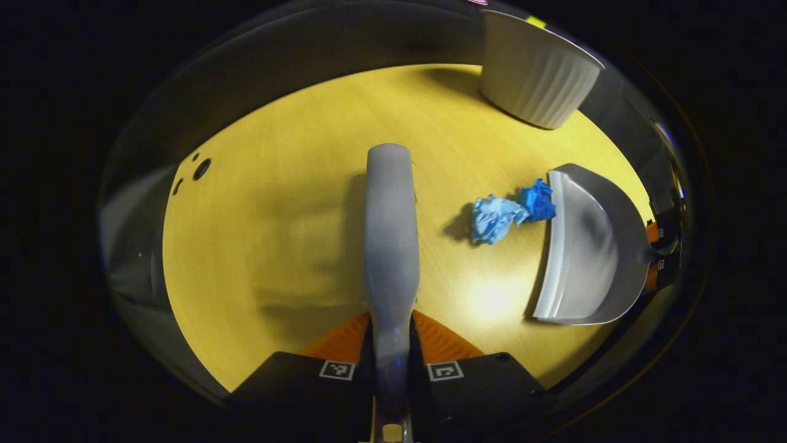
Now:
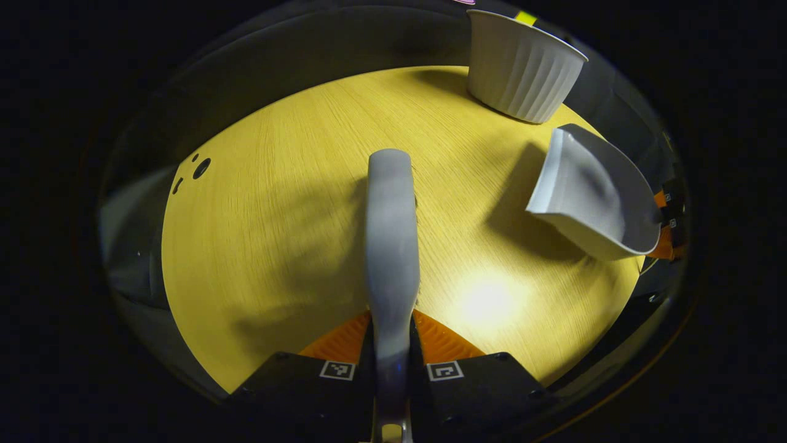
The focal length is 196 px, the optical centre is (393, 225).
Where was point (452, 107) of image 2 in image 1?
[463, 108]
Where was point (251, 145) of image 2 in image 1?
[253, 144]
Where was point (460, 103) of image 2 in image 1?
[471, 105]
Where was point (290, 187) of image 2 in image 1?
[292, 190]
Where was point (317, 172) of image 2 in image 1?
[321, 175]
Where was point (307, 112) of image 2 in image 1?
[311, 110]
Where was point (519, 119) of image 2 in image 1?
[532, 123]
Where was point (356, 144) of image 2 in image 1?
[362, 146]
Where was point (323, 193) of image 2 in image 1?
[326, 198]
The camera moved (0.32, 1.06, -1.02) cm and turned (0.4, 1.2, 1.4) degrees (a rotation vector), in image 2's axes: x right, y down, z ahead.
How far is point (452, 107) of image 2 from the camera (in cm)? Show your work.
Same point in image 1: (463, 108)
Lens distortion: too large to triangulate
Depth ≈ 26.7 cm
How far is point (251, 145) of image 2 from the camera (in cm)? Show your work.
Same point in image 1: (253, 144)
Lens distortion: too large to triangulate
Depth ≈ 23.9 cm
